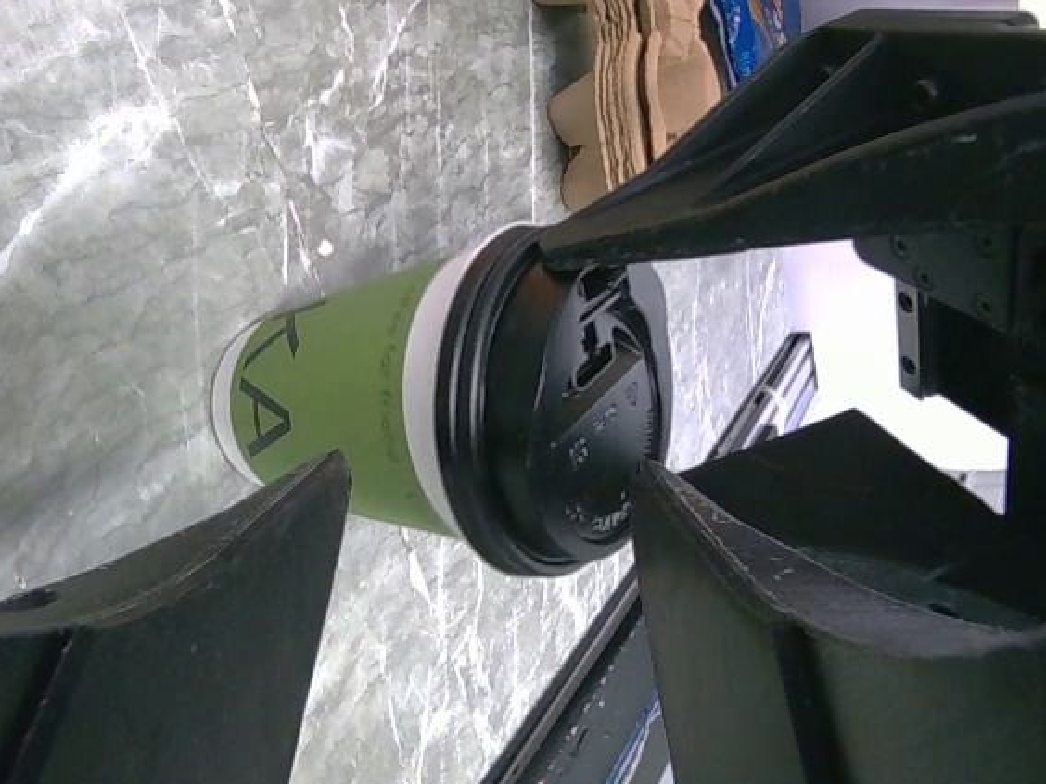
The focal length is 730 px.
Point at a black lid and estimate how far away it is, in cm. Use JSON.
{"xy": [551, 401], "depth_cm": 16.0}
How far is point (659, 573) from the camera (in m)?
0.122
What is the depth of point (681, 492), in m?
0.120
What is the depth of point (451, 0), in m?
0.327
